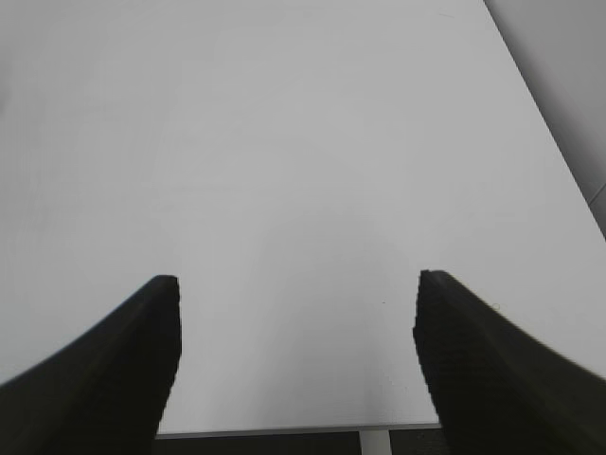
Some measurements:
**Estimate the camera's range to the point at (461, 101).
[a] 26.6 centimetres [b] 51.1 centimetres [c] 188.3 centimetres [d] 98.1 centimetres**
[b]

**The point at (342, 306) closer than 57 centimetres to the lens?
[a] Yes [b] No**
[a]

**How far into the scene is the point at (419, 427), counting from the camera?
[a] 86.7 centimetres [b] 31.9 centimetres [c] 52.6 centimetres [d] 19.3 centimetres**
[b]

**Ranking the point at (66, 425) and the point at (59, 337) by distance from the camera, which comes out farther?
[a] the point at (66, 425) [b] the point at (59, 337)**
[b]

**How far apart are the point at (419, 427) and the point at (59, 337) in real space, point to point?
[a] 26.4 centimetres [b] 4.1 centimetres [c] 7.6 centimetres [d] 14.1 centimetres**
[a]

